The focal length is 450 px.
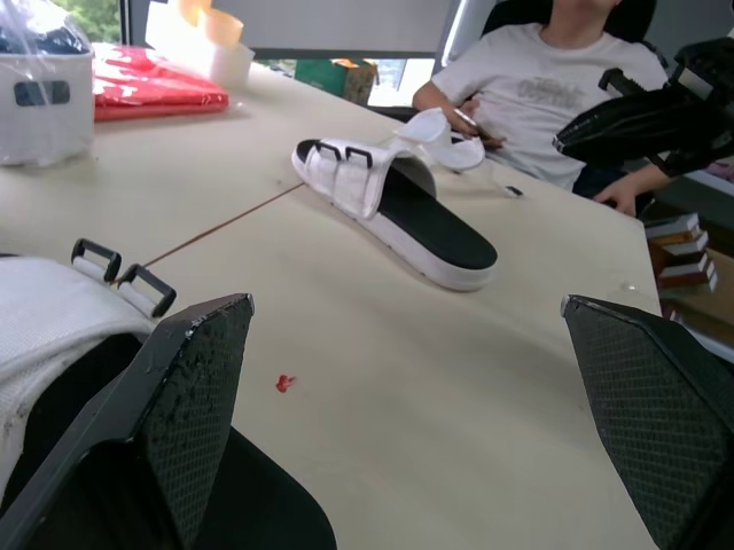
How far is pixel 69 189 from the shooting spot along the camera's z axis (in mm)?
370

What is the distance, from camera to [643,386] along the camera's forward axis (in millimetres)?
73

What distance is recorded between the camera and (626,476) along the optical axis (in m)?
0.077

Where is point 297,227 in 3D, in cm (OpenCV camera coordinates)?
(-6.4, -4.3, 40.6)

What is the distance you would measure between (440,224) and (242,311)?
353 millimetres

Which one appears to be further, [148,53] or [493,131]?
[493,131]

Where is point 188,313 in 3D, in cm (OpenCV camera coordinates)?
(-3.2, 0.7, 8.0)

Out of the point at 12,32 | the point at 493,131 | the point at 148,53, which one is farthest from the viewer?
the point at 493,131

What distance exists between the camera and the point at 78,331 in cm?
17.6

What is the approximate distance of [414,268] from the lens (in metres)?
0.401

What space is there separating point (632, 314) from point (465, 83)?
1056 mm

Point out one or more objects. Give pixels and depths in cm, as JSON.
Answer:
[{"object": "table", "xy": [459, 377], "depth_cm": 30.7}]

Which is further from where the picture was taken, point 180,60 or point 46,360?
point 180,60

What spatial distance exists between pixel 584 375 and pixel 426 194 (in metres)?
0.402

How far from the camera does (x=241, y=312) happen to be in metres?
0.096

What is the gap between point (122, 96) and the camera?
0.489 m

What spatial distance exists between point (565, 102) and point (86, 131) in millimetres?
911

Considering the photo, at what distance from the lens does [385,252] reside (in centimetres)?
41.0
